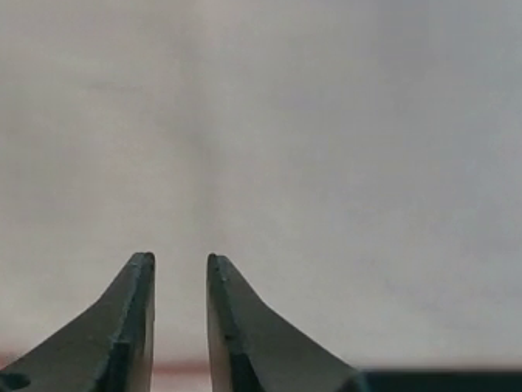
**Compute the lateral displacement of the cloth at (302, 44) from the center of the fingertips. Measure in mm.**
Right: 42 mm.

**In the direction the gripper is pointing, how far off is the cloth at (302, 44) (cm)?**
9 cm.

